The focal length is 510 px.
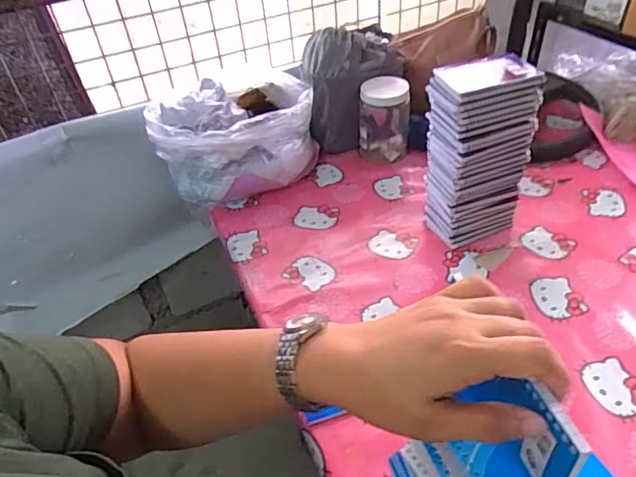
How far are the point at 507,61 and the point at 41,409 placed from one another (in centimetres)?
72.1

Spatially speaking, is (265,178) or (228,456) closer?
(265,178)

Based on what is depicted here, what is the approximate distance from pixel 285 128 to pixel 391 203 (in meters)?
0.246

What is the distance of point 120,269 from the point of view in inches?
44.00

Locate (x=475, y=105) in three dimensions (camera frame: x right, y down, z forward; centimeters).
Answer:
(22.0, -18.5, 70.1)

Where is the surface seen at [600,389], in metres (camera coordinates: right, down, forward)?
(0.363, 0.194, 0.651)

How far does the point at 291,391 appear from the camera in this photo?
31.4 centimetres

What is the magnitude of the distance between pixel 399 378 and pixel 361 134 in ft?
2.712

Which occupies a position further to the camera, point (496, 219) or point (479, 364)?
point (496, 219)

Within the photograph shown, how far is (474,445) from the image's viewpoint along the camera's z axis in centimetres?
33.1

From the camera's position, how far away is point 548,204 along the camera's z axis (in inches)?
36.34

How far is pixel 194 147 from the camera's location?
92.3 centimetres

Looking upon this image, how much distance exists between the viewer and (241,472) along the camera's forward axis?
136.7 cm

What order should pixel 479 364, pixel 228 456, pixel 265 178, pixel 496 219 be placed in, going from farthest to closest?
pixel 228 456 → pixel 265 178 → pixel 496 219 → pixel 479 364

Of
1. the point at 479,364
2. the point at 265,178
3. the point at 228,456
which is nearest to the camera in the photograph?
the point at 479,364

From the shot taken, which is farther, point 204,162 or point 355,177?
point 355,177

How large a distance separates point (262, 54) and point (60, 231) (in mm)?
562

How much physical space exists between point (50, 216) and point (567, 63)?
1435mm

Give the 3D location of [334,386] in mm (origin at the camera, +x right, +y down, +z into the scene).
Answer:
(10, 87, 298)

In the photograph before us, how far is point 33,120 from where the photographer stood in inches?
38.30

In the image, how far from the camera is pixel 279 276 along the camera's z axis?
0.843 metres

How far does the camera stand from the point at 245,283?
2.781ft

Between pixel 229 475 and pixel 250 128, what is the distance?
37.48 inches
